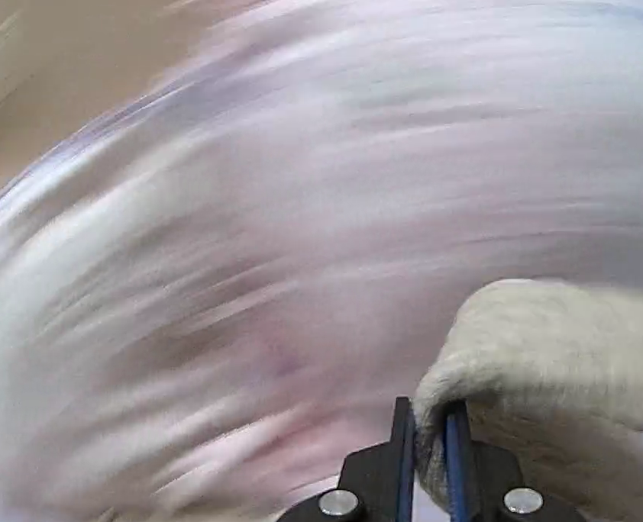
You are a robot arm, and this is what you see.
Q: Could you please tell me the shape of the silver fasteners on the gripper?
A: The silver fasteners on the gripper are round.
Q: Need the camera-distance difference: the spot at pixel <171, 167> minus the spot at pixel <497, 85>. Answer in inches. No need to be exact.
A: 4
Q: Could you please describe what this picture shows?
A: A black gripper holds a piece of soft, off-white fabric in front of a blurred, pale background with pinkish tones and a tan area in the upper left corner.
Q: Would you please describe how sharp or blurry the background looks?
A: Heavily motion-blurred.
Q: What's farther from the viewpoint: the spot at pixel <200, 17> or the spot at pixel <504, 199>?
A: spot at pixel <200, 17>
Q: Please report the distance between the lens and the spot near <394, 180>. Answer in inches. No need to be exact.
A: 11
